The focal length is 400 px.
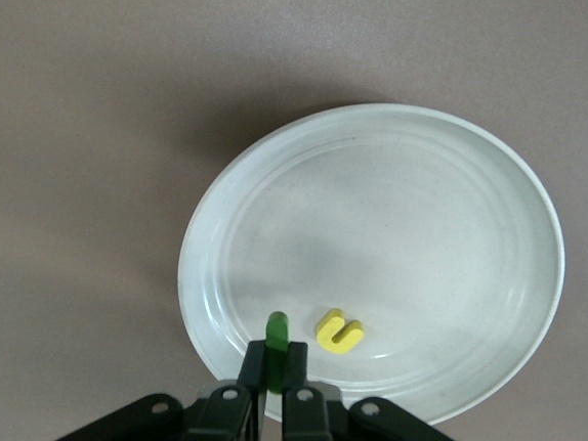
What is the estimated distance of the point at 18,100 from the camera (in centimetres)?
20.0

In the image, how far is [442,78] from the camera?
0.186 metres

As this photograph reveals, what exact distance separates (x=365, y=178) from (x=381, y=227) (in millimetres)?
29

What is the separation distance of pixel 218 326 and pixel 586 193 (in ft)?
0.696

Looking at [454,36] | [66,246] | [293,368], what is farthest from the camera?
[66,246]

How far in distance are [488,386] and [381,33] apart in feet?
0.658

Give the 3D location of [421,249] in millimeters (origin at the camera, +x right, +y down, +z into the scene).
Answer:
(70, 16, 216)

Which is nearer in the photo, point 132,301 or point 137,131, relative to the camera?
point 137,131

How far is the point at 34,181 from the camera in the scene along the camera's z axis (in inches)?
8.49

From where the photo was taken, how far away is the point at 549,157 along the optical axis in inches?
7.76

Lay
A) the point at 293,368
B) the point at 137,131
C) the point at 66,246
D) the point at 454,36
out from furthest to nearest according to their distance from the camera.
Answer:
1. the point at 66,246
2. the point at 137,131
3. the point at 454,36
4. the point at 293,368

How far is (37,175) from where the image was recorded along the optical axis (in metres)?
0.214

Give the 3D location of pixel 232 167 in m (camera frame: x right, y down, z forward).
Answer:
(-0.028, -0.024, 0.178)

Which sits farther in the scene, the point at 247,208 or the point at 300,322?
the point at 300,322

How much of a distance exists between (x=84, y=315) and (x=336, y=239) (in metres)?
0.163

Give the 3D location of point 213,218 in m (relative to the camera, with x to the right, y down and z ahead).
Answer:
(-0.040, -0.001, 0.197)

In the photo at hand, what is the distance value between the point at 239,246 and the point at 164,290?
5.9cm

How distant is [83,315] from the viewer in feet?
0.811

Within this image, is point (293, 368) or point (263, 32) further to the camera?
point (263, 32)

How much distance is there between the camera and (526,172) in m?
0.176

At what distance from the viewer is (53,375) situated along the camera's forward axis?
0.873 feet

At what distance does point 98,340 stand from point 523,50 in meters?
0.288

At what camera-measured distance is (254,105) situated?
195 millimetres
